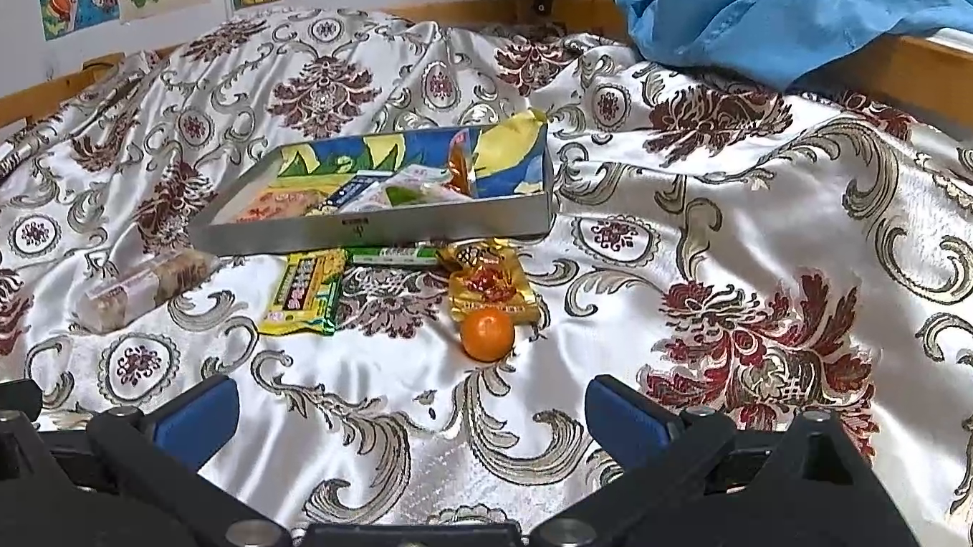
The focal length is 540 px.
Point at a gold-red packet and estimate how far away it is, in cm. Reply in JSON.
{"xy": [486, 275], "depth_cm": 39.1}
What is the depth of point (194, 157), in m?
0.689
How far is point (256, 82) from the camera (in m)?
0.803
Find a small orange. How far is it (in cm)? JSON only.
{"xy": [486, 330], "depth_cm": 32.7}
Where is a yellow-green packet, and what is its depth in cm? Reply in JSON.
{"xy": [304, 305], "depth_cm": 40.1}
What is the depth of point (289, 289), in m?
0.420
